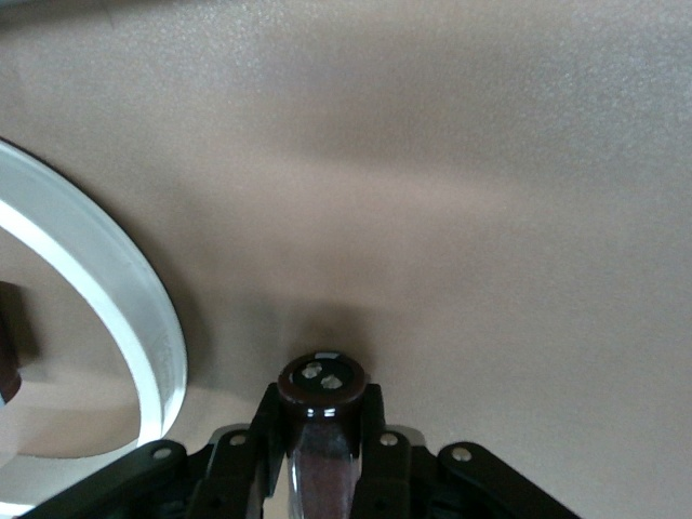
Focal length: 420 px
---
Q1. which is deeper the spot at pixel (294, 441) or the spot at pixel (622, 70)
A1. spot at pixel (294, 441)

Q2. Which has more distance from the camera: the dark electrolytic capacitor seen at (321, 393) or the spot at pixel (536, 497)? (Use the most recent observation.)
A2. dark electrolytic capacitor seen at (321, 393)

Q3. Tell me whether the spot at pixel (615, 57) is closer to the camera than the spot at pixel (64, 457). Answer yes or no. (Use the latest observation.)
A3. yes

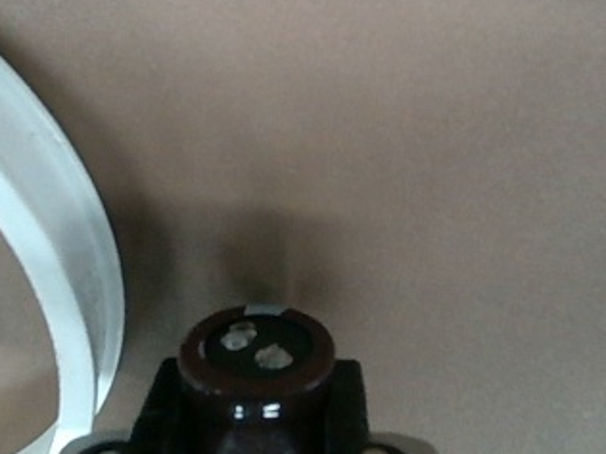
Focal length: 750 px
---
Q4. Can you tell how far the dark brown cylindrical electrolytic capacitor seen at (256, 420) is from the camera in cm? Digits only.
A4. 13.3

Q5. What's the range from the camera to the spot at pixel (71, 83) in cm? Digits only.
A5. 14.2

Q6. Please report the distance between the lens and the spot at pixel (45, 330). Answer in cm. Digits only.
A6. 17.7

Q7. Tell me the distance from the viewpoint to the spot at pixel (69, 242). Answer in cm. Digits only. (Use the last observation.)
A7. 14.0

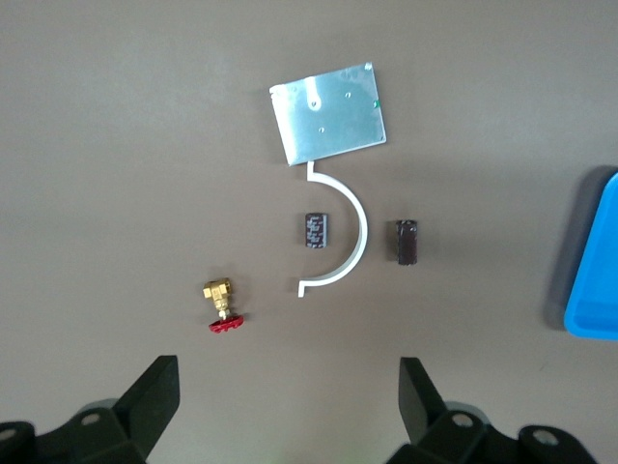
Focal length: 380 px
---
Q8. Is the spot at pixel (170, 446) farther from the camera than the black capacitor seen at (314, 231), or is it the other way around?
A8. spot at pixel (170, 446)

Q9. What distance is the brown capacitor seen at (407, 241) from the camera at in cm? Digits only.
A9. 52.7

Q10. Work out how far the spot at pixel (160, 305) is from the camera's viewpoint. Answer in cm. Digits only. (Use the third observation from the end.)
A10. 14.4

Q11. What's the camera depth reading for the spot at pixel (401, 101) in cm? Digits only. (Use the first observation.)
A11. 11.5

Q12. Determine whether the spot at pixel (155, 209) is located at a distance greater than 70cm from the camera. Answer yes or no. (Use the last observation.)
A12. no

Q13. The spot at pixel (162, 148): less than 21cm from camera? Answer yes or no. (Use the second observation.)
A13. yes

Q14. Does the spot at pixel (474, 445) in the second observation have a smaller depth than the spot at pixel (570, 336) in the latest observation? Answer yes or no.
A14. yes

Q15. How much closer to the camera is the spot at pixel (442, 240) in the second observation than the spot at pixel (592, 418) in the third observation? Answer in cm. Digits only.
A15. 49.7

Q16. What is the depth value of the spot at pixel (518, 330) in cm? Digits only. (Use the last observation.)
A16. 60.3

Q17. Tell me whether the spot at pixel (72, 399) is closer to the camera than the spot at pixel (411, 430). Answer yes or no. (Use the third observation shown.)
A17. no

